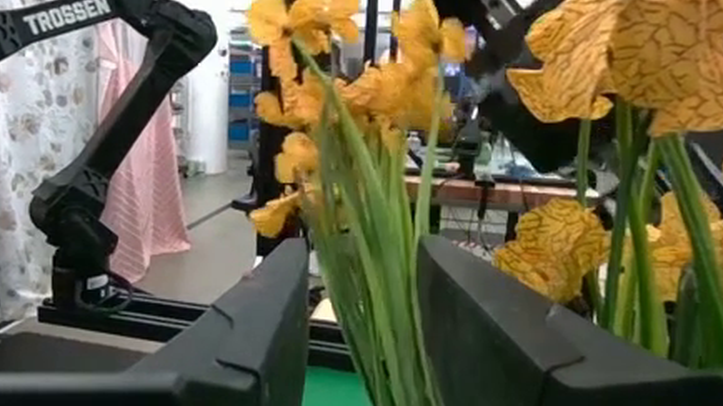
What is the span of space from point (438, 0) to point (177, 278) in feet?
9.566

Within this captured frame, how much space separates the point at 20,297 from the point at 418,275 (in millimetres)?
2681

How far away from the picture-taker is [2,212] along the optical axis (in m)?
2.172

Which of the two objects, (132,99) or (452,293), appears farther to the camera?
(132,99)

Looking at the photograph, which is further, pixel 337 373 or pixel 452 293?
pixel 337 373

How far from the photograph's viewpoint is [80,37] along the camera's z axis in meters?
2.509

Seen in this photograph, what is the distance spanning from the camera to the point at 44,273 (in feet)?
7.984

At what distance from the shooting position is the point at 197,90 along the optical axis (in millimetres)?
4750

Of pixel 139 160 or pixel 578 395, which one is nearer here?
pixel 578 395

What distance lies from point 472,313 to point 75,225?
0.578 meters

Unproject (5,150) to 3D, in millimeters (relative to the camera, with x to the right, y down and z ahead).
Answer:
(-1526, -222, 2152)

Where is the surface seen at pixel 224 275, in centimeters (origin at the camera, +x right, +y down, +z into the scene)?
(-78.8, 41.2, 304.2)

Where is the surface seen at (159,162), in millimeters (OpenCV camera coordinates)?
(-1264, -253, 3247)

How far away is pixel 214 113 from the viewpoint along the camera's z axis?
4.985 metres

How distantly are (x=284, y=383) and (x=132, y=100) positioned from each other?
0.583 meters

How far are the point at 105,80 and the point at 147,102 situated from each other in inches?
96.16

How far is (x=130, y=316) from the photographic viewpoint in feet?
1.911

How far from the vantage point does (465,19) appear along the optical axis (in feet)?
0.964

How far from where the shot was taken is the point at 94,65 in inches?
102.87

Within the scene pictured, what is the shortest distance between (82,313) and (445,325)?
0.585 m

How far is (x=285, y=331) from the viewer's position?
0.255 feet

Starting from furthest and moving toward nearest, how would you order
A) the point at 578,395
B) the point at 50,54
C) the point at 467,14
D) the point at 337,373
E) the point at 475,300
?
the point at 50,54
the point at 337,373
the point at 467,14
the point at 475,300
the point at 578,395

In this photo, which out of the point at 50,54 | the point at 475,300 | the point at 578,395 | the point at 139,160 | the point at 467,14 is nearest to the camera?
the point at 578,395
